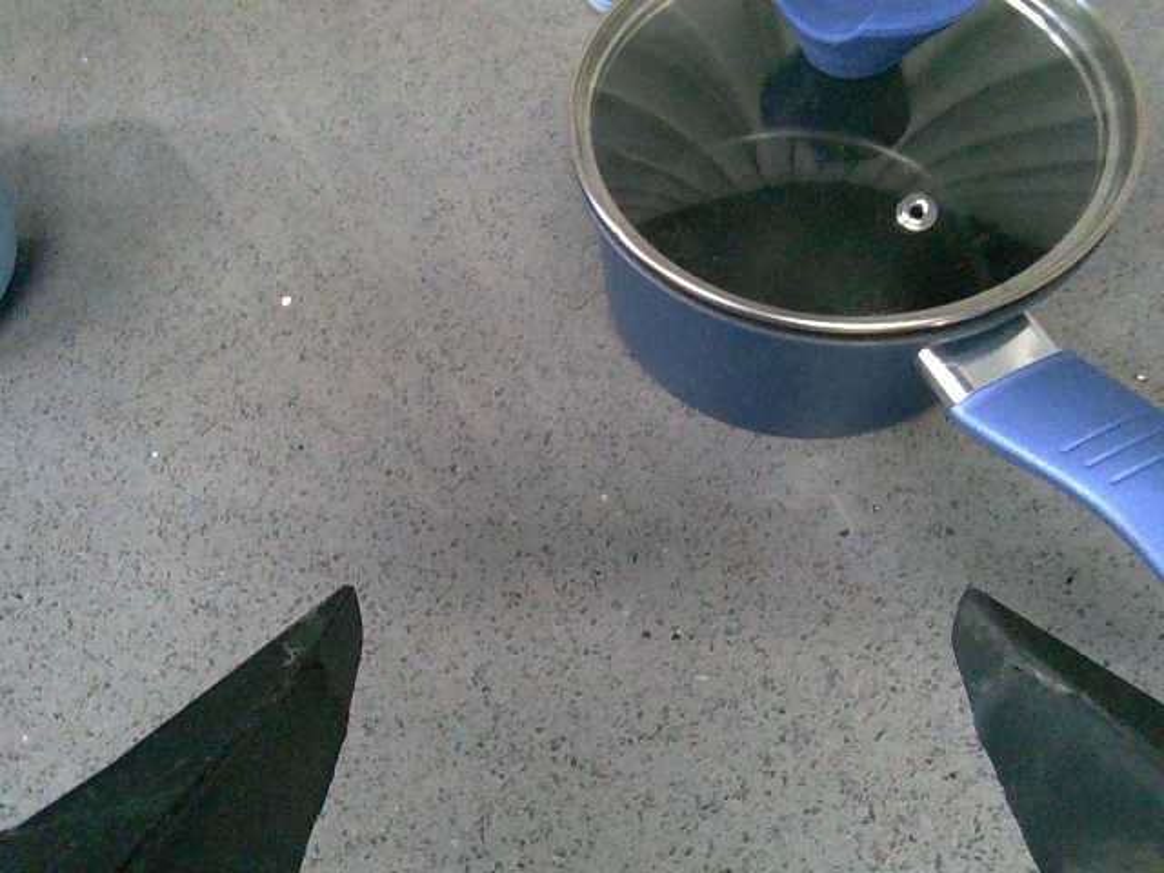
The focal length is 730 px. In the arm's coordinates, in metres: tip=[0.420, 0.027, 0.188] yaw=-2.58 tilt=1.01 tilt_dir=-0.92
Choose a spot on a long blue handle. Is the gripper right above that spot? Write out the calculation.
Long blue handle: at (1057, 417)
Going straight down, the gripper lands at: (669, 735)
Error right in the image ≈ 0.106 m
Error up in the image ≈ 0.068 m
Image right, in the arm's axes = (cos(yaw), sin(yaw)) = (cos(-2.58), sin(-2.58)) = (-0.846, -0.533)
Image up, in the arm's axes = (-sin(yaw), cos(yaw)) = (0.533, -0.846)
Move = error right × image right + error up × image up = 0.106 × (-0.846, -0.533) + 0.068 × (0.533, -0.846) = (-0.053, -0.114) m
New position = tip + move = (0.420, 0.027) + (-0.053, -0.114) = (0.367, -0.087) m
Distance to move = √((-0.053)² + (-0.114)²) = 0.126 m
Lined up (within 0.02 m)? 0.126 ≥ 0.02, so no
